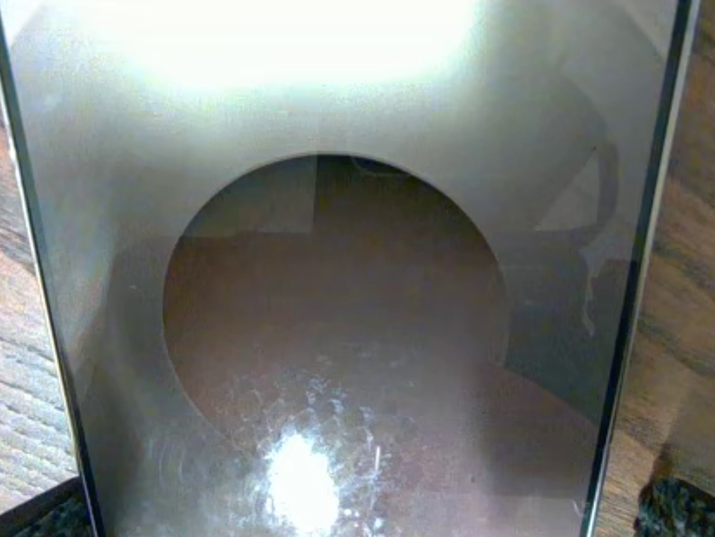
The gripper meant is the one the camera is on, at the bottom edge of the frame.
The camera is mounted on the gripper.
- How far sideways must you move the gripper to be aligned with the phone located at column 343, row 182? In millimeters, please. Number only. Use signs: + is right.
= -4
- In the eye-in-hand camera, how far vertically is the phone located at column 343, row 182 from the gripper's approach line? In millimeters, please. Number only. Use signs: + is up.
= +55
